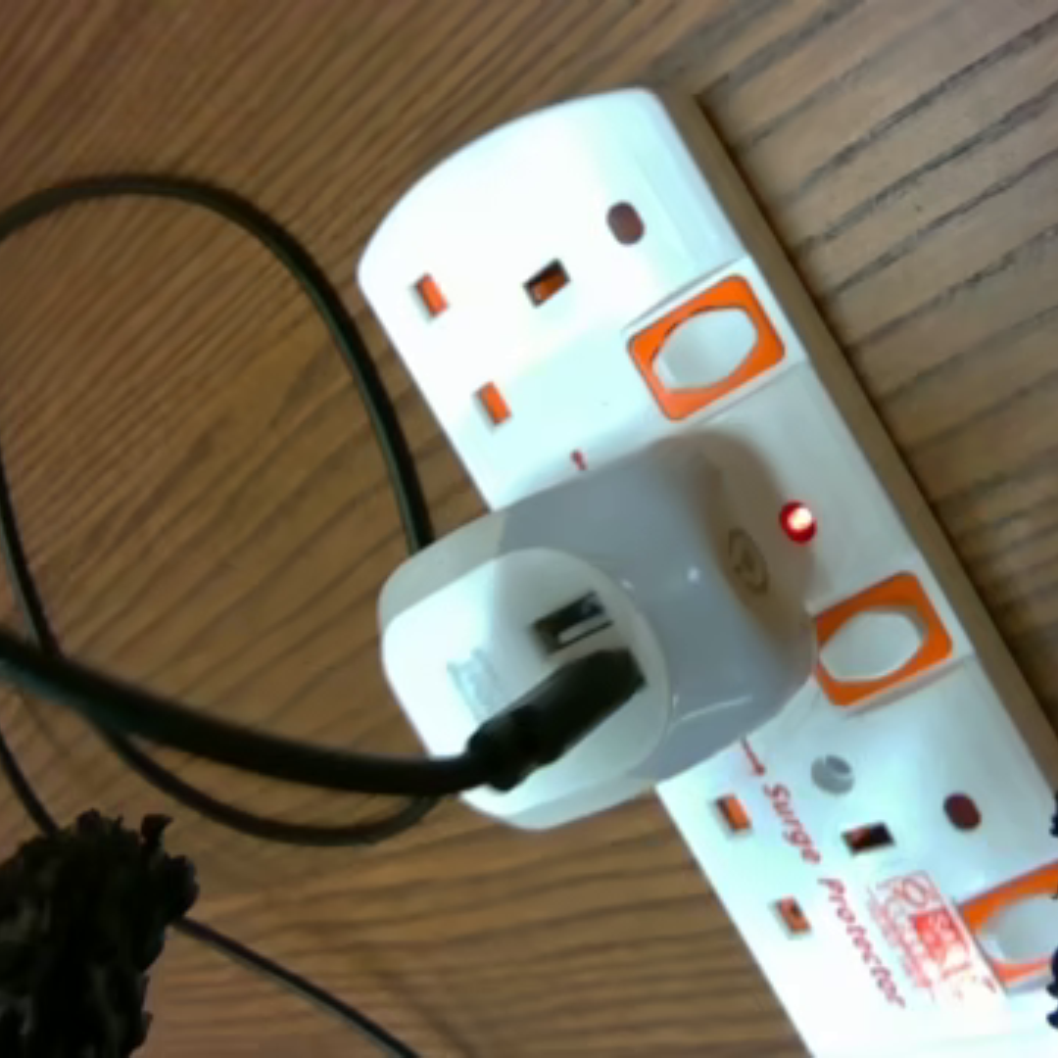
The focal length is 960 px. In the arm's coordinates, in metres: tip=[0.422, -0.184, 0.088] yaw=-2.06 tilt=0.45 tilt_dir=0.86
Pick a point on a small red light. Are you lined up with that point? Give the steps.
Small red light: at (794, 515)
Spot straight below the gripper: (757, 689)
Error right in the image ~ -0.004 m
Error up in the image ~ 0.015 m
Image right, in the arm's axes = (cos(yaw), sin(yaw)) = (cos(-2.06), sin(-2.06)) = (-0.470, -0.883)
Image up, in the arm's axes = (-sin(yaw), cos(yaw)) = (0.883, -0.470)
Move = error right * image right + error up * image up = -0.004 * (-0.470, -0.883) + 0.015 * (0.883, -0.470) = (0.015, -0.004) m
Goal = tip + move = (0.422, -0.184) + (0.015, -0.004) = (0.437, -0.188) m
Length of the move = sqrt(0.015**2 + (-0.004)**2) = 0.016 m
Lined up (within 0.02 m)? 0.016 < 0.02, so yes
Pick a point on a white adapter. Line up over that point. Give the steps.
White adapter: at (630, 562)
Spot straight below the gripper: (757, 689)
Error right in the image ~ -0.017 m
Error up in the image ~ 0.017 m
Image right, in the arm's axes = (cos(yaw), sin(yaw)) = (cos(-2.06), sin(-2.06)) = (-0.470, -0.883)
Image up, in the arm's axes = (-sin(yaw), cos(yaw)) = (0.883, -0.470)
Move = error right * image right + error up * image up = -0.017 * (-0.470, -0.883) + 0.017 * (0.883, -0.470) = (0.023, 0.007) m
Goal = tip + move = (0.422, -0.184) + (0.023, 0.007) = (0.445, -0.177) m
Length of the move = sqrt(0.023**2 + 0.007**2) = 0.024 m
Lined up before moving (within 0.02 m)? 0.024 >= 0.02, so no
